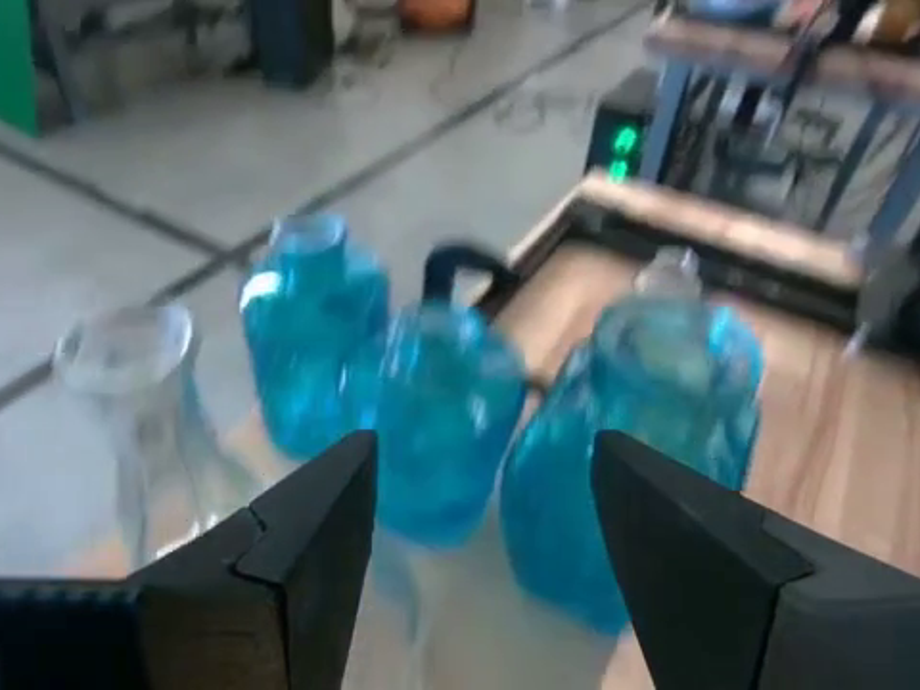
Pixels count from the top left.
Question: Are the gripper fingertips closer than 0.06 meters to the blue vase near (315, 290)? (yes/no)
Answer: no

